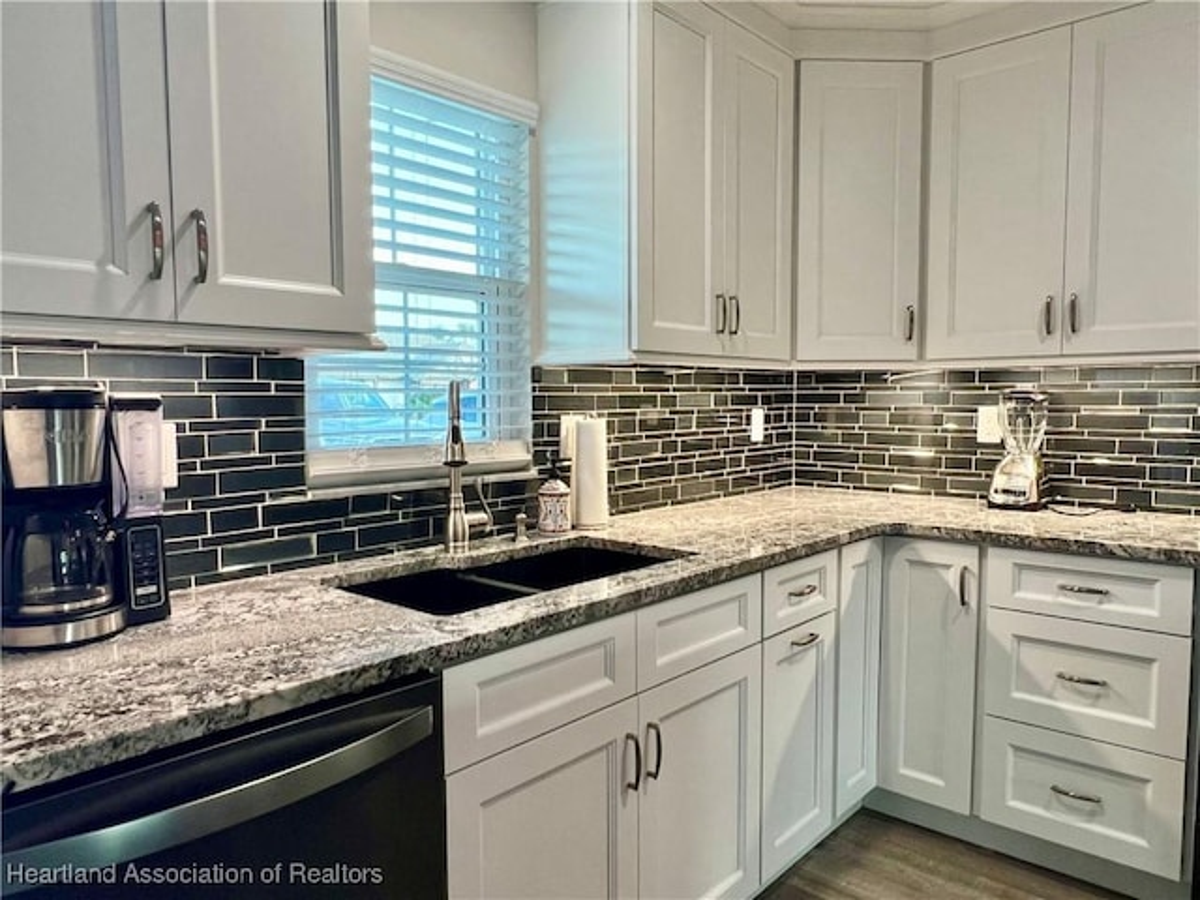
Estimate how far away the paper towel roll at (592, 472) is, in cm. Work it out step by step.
Edges: (588, 417), (591, 529)
Physical size ~ 30.4 cm
Apparent size = sqrt((591 - 588)**2 + (529 - 417)**2) = 112 px
Focal length ~ 820 px
Distance from the camera = focal length * physical size / apparent size = 820 * 30.4 / 112 = 222.6 cm
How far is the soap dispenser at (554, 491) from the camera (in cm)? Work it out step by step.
Edges: (554, 458), (554, 534)
Physical size ~ 20.2 cm
Apparent size = 534 - 458 = 76 px
Distance from the camera = focal length * physical size / apparent size = 820 * 20.2 / 76 = 217.9 cm
